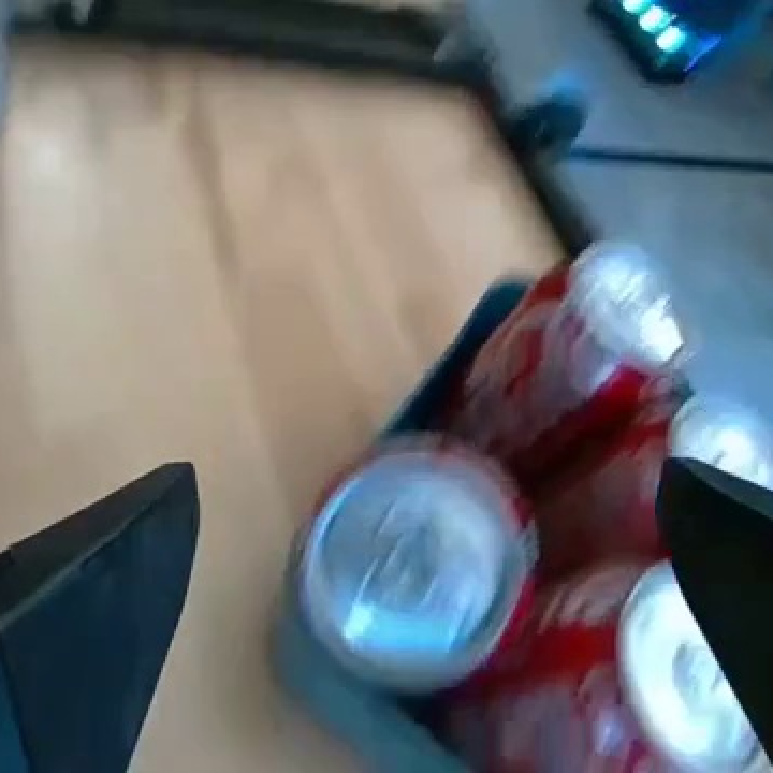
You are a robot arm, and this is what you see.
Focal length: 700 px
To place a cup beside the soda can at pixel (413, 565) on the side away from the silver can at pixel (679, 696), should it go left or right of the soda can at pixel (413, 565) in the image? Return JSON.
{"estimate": "left"}
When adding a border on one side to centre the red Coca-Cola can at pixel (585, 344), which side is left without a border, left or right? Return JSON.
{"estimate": "left"}
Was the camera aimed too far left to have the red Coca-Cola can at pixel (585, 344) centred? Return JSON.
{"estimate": "yes"}
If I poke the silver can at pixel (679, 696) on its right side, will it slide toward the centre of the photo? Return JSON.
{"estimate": "yes"}
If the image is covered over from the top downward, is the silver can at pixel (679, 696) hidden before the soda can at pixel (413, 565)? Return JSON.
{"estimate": "no"}
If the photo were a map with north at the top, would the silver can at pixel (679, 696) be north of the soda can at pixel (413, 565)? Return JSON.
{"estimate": "no"}
